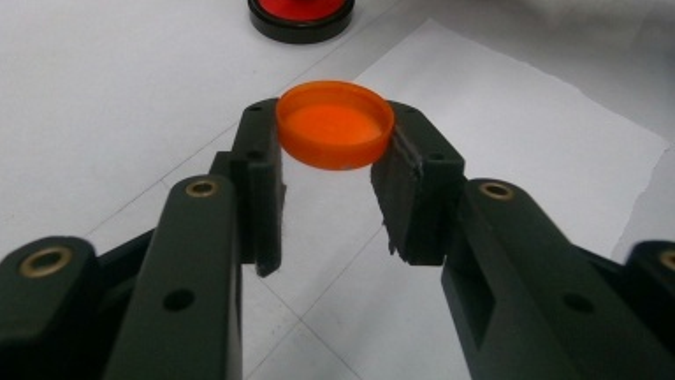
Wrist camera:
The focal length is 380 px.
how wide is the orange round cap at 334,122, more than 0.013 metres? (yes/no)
yes

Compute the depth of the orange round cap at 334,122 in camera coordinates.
108 millimetres

